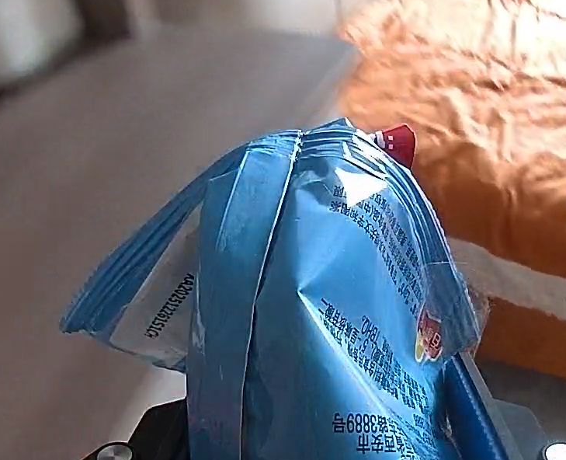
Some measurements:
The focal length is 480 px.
farther from camera (the point at x=355, y=214 vs the point at x=127, y=31) - The point at x=127, y=31
the point at x=529, y=60 vs the point at x=144, y=308 closest - The point at x=144, y=308
more distant of the point at x=134, y=53 / the point at x=251, y=193 - The point at x=134, y=53
the point at x=435, y=386 depth estimate - 9.1 cm
distance the point at x=144, y=308 to the point at x=134, y=53 - 34.7 cm
